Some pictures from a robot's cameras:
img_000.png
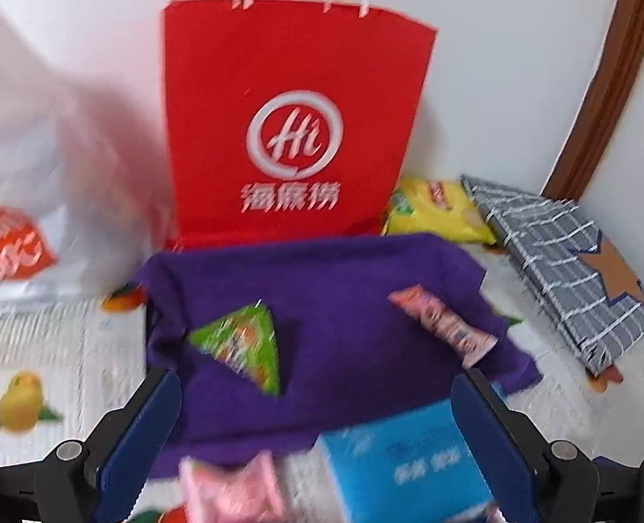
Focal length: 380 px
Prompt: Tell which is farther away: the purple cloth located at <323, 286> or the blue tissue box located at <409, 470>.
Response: Looks like the purple cloth.

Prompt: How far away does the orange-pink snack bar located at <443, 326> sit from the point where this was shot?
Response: It's roughly 35.2cm from the lens.

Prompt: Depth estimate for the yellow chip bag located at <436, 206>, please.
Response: 48.4cm from the camera.

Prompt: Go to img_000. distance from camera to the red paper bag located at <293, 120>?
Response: It's about 31.2cm away.

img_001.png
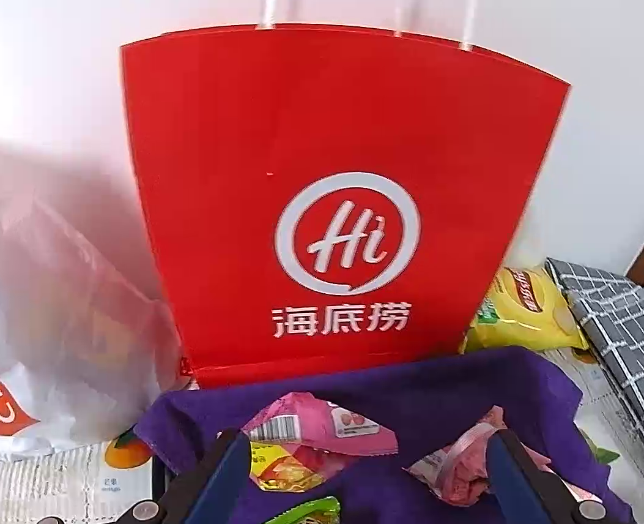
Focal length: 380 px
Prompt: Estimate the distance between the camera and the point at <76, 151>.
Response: The camera is 23.7cm from the point at <76, 151>.

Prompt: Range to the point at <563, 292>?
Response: It's 38.6cm away.

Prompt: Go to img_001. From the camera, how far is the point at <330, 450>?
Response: Depth: 20.4cm.

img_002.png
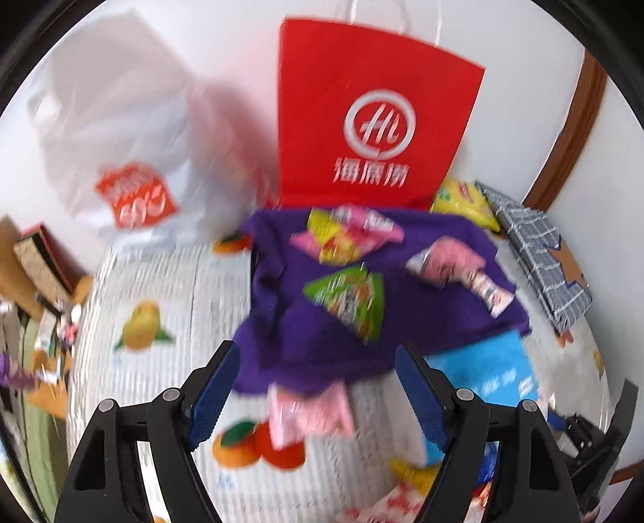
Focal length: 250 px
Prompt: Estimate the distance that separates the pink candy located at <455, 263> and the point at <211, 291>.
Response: Somewhere around 28.5cm.

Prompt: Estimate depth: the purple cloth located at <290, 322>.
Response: I'd estimate 24.8cm.

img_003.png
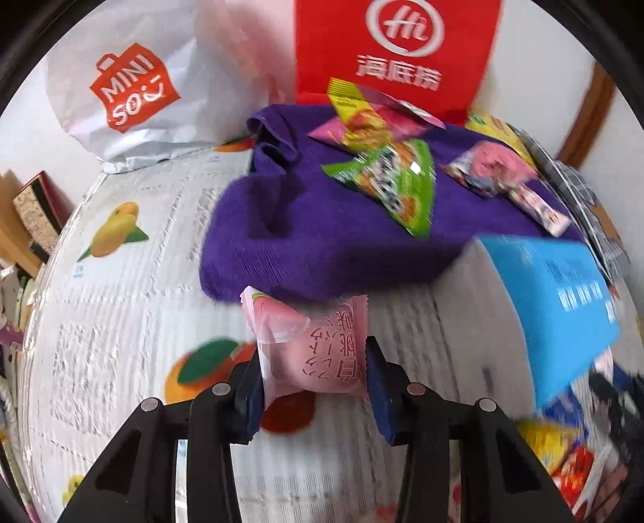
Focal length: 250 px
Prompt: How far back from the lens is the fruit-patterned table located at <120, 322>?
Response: It's about 12.4cm away.

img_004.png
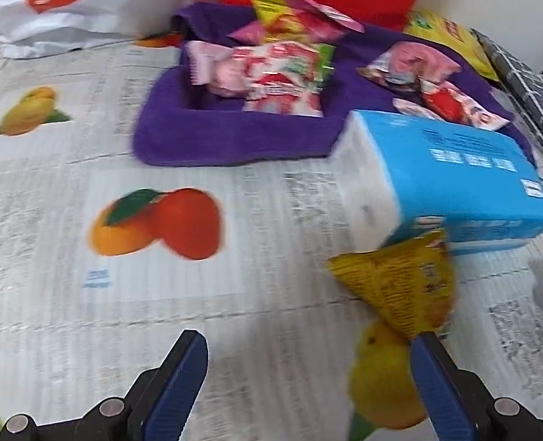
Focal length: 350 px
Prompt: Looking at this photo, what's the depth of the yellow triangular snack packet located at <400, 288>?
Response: Approximately 17.0cm.

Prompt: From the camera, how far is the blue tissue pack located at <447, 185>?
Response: Roughly 18.3cm from the viewpoint.

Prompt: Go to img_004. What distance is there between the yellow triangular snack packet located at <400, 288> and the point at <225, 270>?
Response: It's about 9.6cm.

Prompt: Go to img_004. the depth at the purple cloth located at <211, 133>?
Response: I'd estimate 22.0cm.

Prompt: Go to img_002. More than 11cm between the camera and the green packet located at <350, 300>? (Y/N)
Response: Y.

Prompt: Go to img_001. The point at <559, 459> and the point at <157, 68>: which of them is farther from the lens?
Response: The point at <559, 459> is more distant.

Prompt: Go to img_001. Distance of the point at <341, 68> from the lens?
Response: Maybe 15.7cm.

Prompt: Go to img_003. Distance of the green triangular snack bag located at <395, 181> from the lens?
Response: It's roughly 14.3cm from the lens.

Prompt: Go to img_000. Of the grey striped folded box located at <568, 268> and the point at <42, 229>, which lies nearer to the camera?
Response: Pretty sure it's the point at <42, 229>.

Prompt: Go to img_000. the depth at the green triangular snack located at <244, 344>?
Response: It's 28.3cm away.

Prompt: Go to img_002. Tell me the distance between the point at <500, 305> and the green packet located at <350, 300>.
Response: Close to 20.1cm.

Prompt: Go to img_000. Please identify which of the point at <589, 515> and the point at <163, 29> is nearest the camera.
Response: Pretty sure it's the point at <589, 515>.

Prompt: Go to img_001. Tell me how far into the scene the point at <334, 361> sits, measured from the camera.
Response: Depth: 28.1cm.

